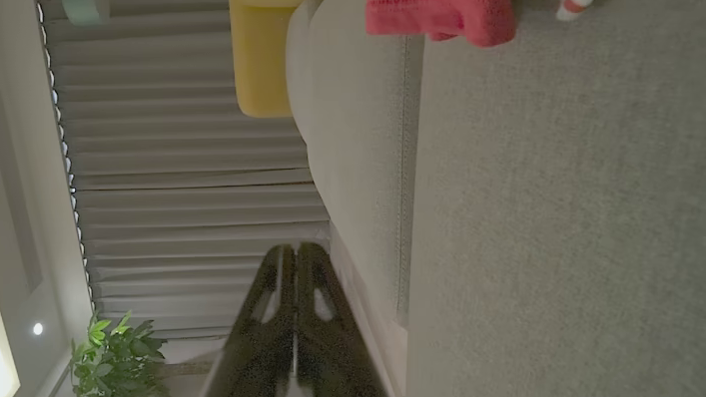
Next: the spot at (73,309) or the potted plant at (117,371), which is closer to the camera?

the potted plant at (117,371)

